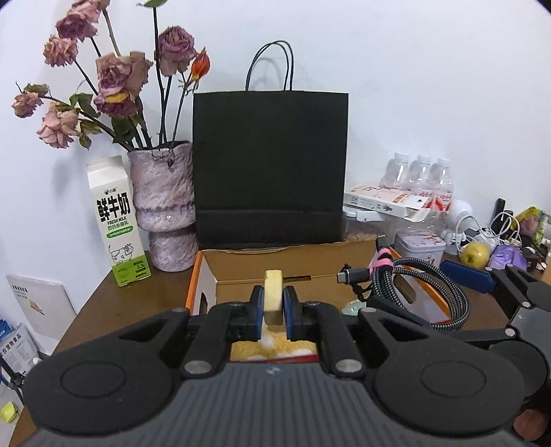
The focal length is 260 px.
Q1. Tell me how far into the scene the spot at pixel <287, 97> sits, measured from the camera. Give it in m. Number only.
A1. 0.360

Q2. Between the open cardboard box near <293, 265> and the milk carton near <115, 220>, how far is it in m? Number only.
A2. 0.318

Q3. Is the milk carton near <115, 220> further away from the camera than the spot at pixel <351, 102>? Return a boolean.
A3. false

Q4. Please tell me the depth of the black paper bag near <270, 165> as seen from the camera. Give it in m. Number only.
A4. 0.401

Q5. Range to the open cardboard box near <293, 265> in m? Number only.
A5. 0.442

Q6. How far back from the lens is the pale yellow block near <273, 299> in m? Number only.
A6. 0.124

